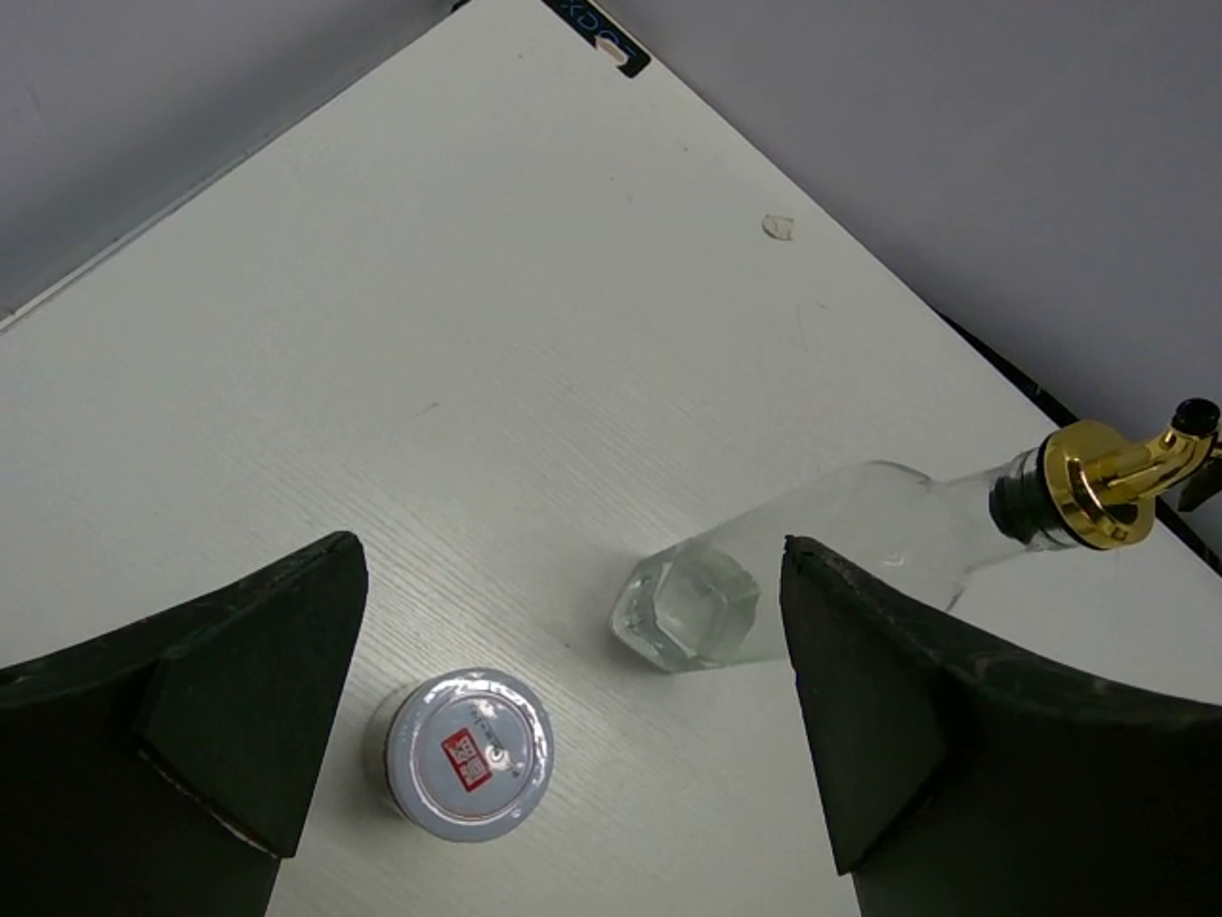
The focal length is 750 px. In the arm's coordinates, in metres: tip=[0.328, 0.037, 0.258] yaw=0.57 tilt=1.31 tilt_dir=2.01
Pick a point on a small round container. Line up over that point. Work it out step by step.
Small round container: pixel (461, 746)
Spot straight below the gripper: (369, 679)
Gap right in the picture ~ 0.021 m
Gap up in the picture ~ -0.032 m
Picture right, in the arm's axes = (cos(yaw), sin(yaw)) = (cos(0.57), sin(0.57)) = (0.842, 0.540)
Picture up, in the arm's axes = (-sin(yaw), cos(yaw)) = (-0.540, 0.842)
Move = gap right * picture right + gap up * picture up = 0.021 * (0.842, 0.540) + (-0.032) * (-0.540, 0.842) = (0.035, -0.016) m
New position = tip + move = (0.328, 0.037) + (0.035, -0.016) = (0.363, 0.021) m
Length of the move = sqrt(0.035**2 + (-0.016)**2) = 0.038 m
Lined up already (within 0.02 m)? 0.038 >= 0.02, so no
